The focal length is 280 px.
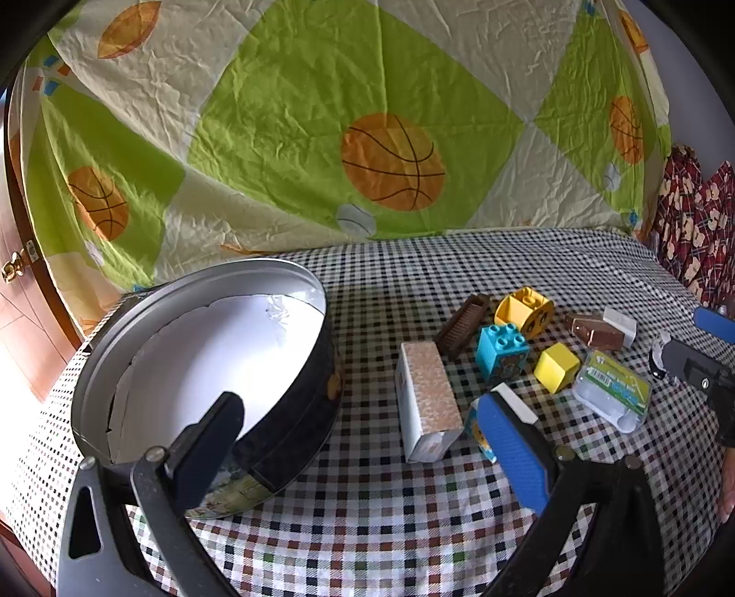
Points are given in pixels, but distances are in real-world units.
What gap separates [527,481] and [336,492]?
0.421ft

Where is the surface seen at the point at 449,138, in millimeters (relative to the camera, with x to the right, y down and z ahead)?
(133, -259, 341)

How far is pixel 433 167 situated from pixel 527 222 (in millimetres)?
225

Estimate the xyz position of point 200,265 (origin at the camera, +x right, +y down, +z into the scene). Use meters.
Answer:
(-0.279, -0.085, 0.430)

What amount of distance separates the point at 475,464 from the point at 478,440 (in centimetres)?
1.8

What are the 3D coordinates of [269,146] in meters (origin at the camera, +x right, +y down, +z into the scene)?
(-0.125, -0.232, 0.325)

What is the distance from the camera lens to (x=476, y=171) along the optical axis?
1.240ft

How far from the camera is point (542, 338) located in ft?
0.78

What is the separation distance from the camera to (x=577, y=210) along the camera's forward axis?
40.7 centimetres

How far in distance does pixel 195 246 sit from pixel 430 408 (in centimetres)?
44.6

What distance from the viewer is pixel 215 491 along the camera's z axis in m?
0.12

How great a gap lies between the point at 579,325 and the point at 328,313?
23.4 cm

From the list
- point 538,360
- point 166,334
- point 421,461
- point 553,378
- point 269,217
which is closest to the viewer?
point 421,461

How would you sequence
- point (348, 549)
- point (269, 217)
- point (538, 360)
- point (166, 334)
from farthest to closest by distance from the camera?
point (269, 217) > point (166, 334) > point (538, 360) > point (348, 549)

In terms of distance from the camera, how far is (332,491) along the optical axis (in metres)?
0.15

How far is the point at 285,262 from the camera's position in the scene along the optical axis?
28.0 cm

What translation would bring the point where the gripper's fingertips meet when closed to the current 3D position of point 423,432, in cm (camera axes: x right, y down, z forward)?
(3.5, 3.0, 1.1)

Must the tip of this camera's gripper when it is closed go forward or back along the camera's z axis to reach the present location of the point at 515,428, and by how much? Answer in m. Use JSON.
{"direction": "back", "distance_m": 0.052}

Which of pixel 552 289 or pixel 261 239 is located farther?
pixel 261 239

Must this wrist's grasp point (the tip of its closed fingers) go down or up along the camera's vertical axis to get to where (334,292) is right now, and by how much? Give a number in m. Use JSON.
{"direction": "up", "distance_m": 0.062}

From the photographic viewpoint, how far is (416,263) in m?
0.38

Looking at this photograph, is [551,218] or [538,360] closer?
[538,360]

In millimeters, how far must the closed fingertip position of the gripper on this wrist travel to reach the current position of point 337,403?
77

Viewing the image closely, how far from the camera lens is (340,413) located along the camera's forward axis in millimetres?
204

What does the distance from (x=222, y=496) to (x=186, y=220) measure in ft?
1.38

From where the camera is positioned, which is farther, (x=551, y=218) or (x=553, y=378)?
(x=551, y=218)

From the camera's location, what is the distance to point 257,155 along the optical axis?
33.4 cm
